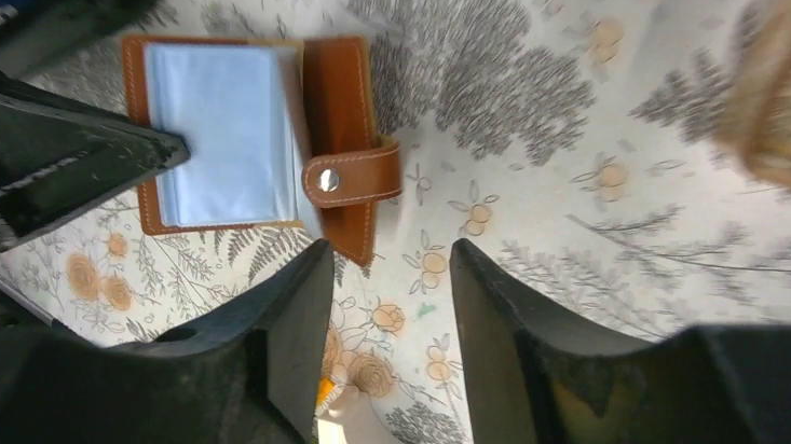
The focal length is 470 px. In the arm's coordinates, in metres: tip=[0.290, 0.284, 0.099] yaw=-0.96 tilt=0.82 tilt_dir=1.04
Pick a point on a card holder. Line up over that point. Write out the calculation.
Card holder: pixel (353, 171)
Spot straight below the gripper: (467, 203)
Gap right in the image ~ -0.031 m
Gap up in the image ~ 0.020 m
Image right, in the arm's axes = (cos(yaw), sin(yaw)) = (cos(-0.96), sin(-0.96)) = (0.574, -0.819)
Image up, in the arm's axes = (-sin(yaw), cos(yaw)) = (0.819, 0.574)
Move = gap right * image right + gap up * image up = -0.031 * (0.574, -0.819) + 0.020 * (0.819, 0.574) = (-0.001, 0.037) m
New position = tip + move = (0.290, 0.284) + (-0.001, 0.037) = (0.289, 0.321) m
Distance to move = sqrt((-0.001)**2 + 0.037**2) = 0.037 m
Lined up to begin with (within 0.02 m)? 0.037 >= 0.02, so no
